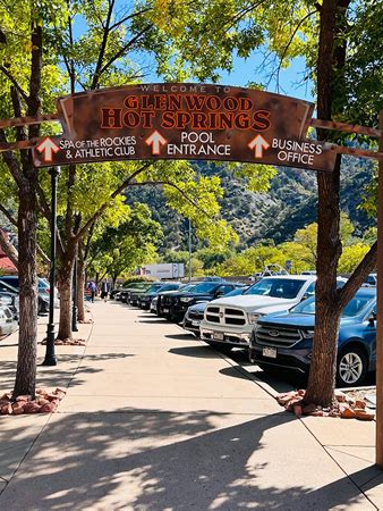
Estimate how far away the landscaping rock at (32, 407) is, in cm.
747.3
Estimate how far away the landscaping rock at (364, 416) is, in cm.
743.0
